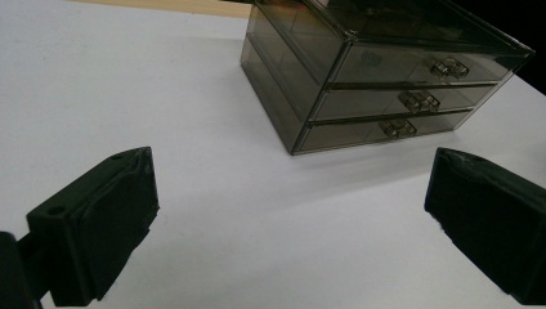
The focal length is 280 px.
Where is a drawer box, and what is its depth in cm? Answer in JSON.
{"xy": [359, 77], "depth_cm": 19.1}
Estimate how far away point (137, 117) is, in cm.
21.4
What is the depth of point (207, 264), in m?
0.159
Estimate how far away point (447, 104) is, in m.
0.275
